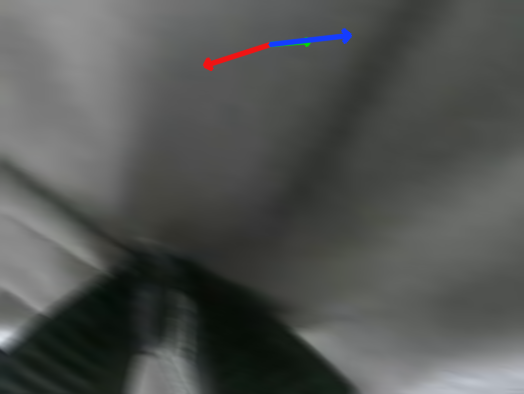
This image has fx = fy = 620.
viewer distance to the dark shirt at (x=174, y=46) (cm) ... 10.3
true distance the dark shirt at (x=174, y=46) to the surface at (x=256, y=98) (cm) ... 1.7
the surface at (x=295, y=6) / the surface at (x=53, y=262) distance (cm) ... 7.4
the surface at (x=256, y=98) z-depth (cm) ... 11.0
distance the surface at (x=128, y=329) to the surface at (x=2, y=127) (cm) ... 4.4
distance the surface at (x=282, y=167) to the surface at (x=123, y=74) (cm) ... 3.5
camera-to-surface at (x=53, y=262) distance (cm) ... 13.2
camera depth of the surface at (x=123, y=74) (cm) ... 10.6
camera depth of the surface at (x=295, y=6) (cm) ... 10.0
